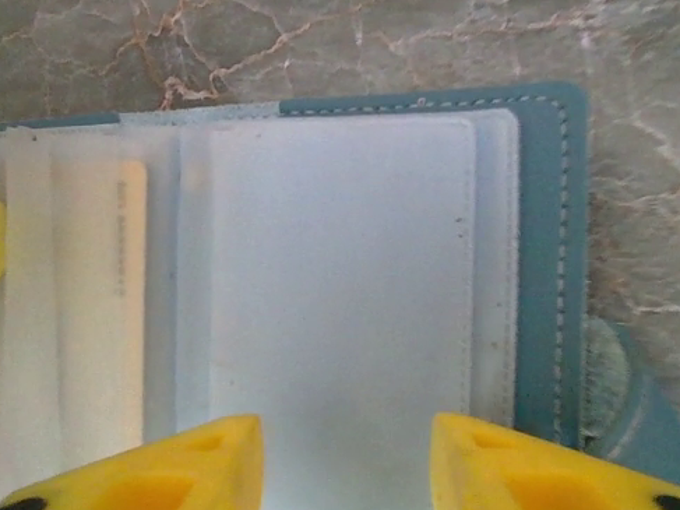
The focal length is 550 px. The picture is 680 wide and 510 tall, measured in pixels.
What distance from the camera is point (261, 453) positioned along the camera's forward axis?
3.72 inches

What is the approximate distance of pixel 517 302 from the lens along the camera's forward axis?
10.0cm

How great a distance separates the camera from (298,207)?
11.0 cm

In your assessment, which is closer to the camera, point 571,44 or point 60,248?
point 571,44

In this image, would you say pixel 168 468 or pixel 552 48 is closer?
pixel 168 468

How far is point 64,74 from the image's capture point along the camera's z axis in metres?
0.135

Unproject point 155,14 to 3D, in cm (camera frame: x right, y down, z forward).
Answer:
(-4.3, -5.6, 12.4)

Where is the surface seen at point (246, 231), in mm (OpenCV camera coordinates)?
(-19, -5, 114)

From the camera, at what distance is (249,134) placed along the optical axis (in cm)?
11.3

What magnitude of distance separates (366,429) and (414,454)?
0.010 metres

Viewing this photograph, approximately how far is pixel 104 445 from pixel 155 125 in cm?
7.5

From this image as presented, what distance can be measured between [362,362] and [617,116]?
65 millimetres

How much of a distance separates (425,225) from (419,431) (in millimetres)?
39

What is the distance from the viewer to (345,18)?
0.357 feet

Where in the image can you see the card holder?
[543, 252]

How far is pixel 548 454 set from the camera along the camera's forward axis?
0.246 ft

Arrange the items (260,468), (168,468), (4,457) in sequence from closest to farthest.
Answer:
(168,468)
(260,468)
(4,457)

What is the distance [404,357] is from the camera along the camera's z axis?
0.347 feet
